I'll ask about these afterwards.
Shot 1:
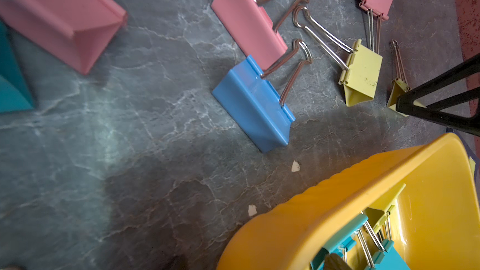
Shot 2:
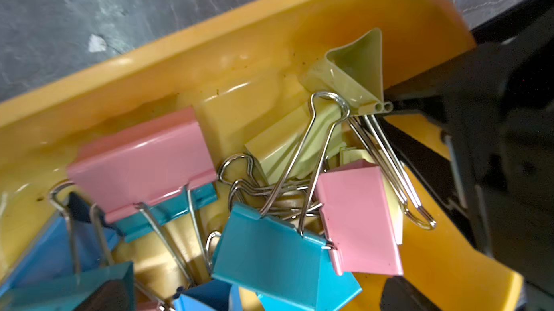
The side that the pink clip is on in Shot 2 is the left.
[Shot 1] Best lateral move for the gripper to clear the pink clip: right.
